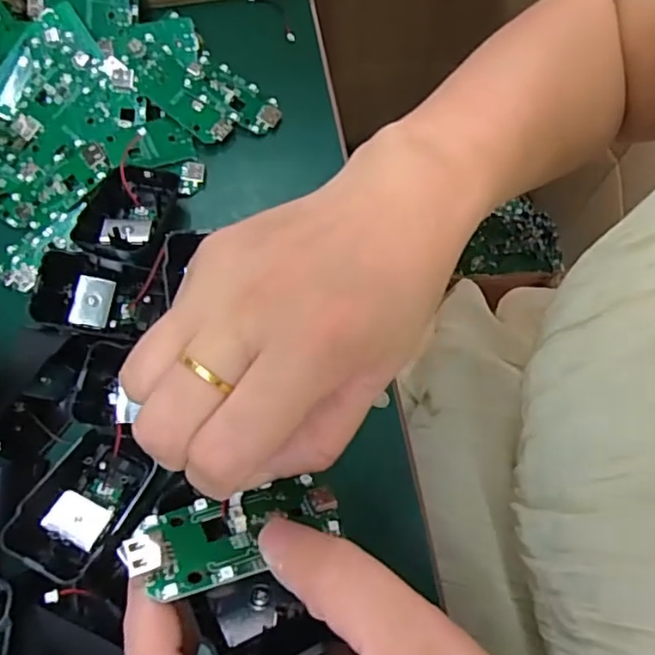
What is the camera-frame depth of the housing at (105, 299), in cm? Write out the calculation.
Edge pixels: (35, 284), (164, 306)
Real size across the view ~ 7.2 cm
Size in the image = sqrt((164 - 35)**2 + (306 - 284)**2) = 131 px
Focal length ~ 600 px
Distance from the camera = focal length * real size / size in the image = 600 * 7.2 / 131 = 33.0 cm
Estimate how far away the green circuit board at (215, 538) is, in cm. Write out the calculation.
Edge pixels: (126, 570), (337, 501)
Real size across the view ~ 6.8 cm
Size in the image = sqrt((337 - 126)**2 + (570 - 501)**2) = 222 px
Distance from the camera = focal length * real size / size in the image = 600 * 6.8 / 222 = 18.4 cm
